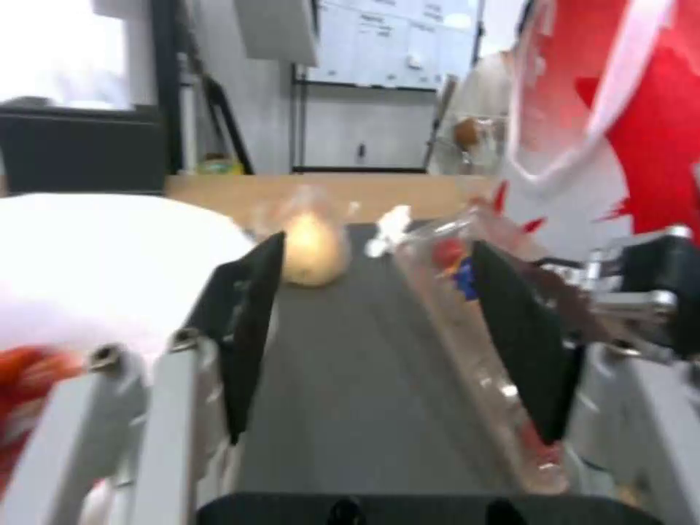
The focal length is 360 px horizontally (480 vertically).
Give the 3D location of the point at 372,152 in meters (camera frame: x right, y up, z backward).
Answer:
(0.202, 0.744, -3.221)

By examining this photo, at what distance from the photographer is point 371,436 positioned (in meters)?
0.240

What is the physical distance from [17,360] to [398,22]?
10.064 feet

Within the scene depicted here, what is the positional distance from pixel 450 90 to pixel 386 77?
0.893m

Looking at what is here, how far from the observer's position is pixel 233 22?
248.9cm

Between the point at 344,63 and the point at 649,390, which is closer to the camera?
the point at 649,390

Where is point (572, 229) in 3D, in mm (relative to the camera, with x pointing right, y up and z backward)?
(223, 24, -353)

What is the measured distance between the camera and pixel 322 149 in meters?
3.046

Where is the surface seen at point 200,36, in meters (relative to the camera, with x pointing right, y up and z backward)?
(-1.034, 1.169, -2.438)

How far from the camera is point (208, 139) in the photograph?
8.549 feet

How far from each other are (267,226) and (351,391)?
0.176 metres

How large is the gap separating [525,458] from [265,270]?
19.7 cm

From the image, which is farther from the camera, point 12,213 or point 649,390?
point 12,213

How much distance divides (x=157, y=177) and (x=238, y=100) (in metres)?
2.339

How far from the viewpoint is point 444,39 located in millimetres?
3030

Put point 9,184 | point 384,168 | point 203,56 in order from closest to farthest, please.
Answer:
point 9,184 → point 203,56 → point 384,168

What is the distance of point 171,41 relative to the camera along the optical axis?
27.93 inches

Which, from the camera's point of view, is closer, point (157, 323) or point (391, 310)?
point (157, 323)

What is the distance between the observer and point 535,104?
1.207 feet

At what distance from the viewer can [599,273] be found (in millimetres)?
214

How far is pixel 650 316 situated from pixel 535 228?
22.1 centimetres

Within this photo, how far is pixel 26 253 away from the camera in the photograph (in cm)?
23.1

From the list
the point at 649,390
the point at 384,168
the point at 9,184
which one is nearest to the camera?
the point at 649,390
